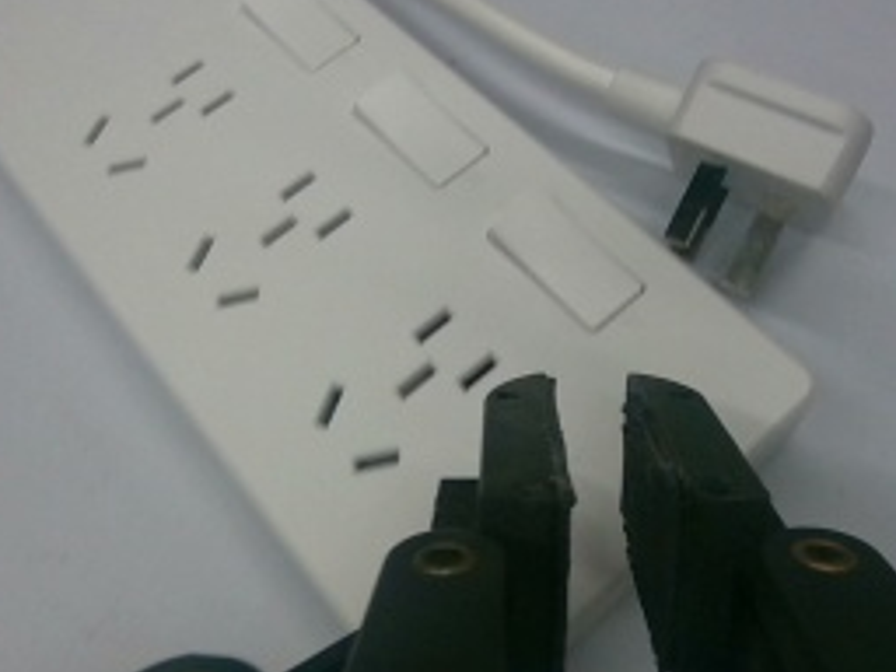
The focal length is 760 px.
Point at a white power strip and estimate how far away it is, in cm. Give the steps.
Location: (355, 260)
Edge pixels: (172, 387), (478, 94)
Apparent size = √((478 − 172)² + (387 − 94)²) = 424 px
Actual size ≈ 8.4 cm
Depth = focal length × actual size ÷ apparent size = 760 × 8.4 ÷ 424 = 15.1 cm
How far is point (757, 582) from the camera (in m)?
0.069
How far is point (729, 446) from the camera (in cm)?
8.3
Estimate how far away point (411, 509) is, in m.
0.121
